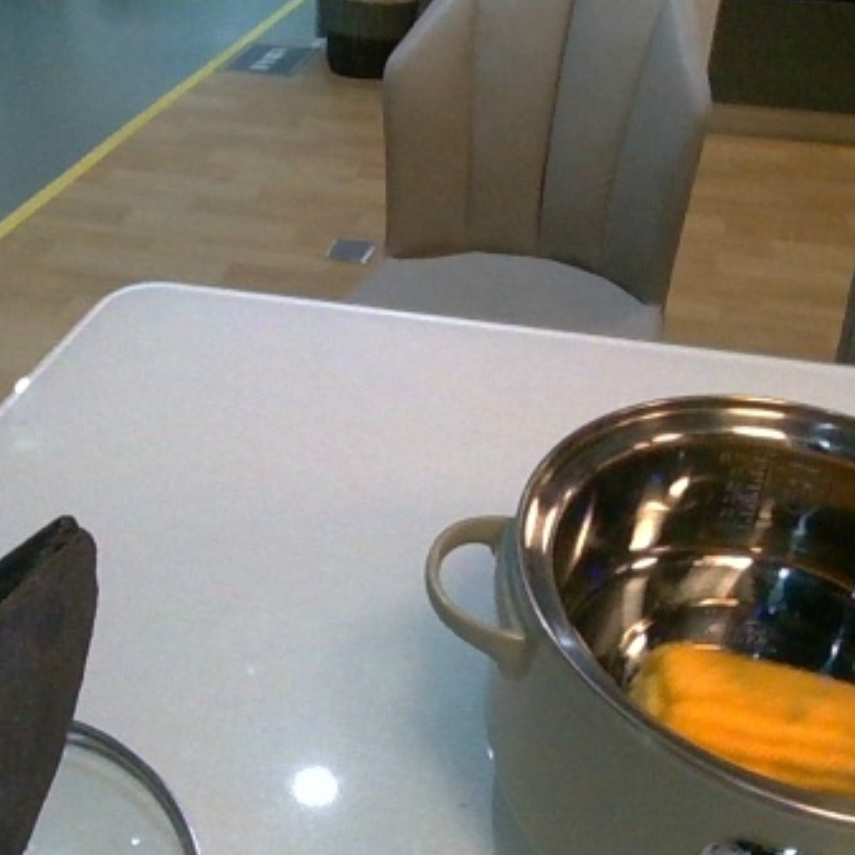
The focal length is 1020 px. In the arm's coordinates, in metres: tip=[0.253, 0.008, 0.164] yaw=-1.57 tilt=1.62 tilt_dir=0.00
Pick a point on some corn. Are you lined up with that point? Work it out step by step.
Corn: at (810, 729)
Spot straight below the gripper: below the image
Offset right in the image: about 0.140 m
Offset up in the image: about 0.180 m
Image right, in the arm's axes = (cos(yaw), sin(yaw)) = (cos(-1.57), sin(-1.57)) = (0.001, -1.000)
Image up, in the arm's axes = (-sin(yaw), cos(yaw)) = (1.000, 0.001)
Move = offset right * image right + offset up * image up = 0.140 * (0.001, -1.000) + 0.180 * (1.000, 0.001) = (0.180, -0.140) m
Goal = tip + move = (0.253, 0.008) + (0.180, -0.140) = (0.433, -0.132) m
Distance to move = sqrt(0.180^2 + (-0.140)^2) = 0.228 m
Lined up (within 0.02 m)? 0.228 >= 0.02, so no
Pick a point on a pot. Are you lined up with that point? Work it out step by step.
Pot: at (777, 531)
Spot straight below the gripper: below the image
Offset right in the image: about 0.181 m
Offset up in the image: about 0.329 m
Image right, in the arm's axes = (cos(yaw), sin(yaw)) = (cos(-1.57), sin(-1.57)) = (0.001, -1.000)
Image up, in the arm's axes = (-sin(yaw), cos(yaw)) = (1.000, 0.001)
Move = offset right * image right + offset up * image up = 0.181 * (0.001, -1.000) + 0.329 * (1.000, 0.001) = (0.329, -0.181) m
Goal = tip + move = (0.253, 0.008) + (0.329, -0.181) = (0.582, -0.173) m
Distance to move = sqrt(0.329^2 + (-0.181)^2) = 0.376 m
Lined up (within 0.02 m)? 0.376 >= 0.02, so no
